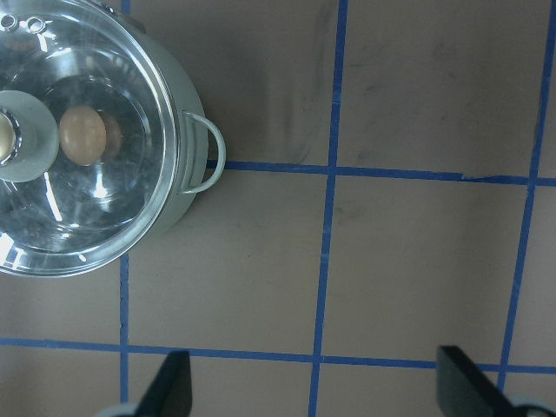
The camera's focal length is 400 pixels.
The left-right offset of the lid with respect to the end effector is eight inches left.
Looking through the camera, the lid is about fifteen inches away.
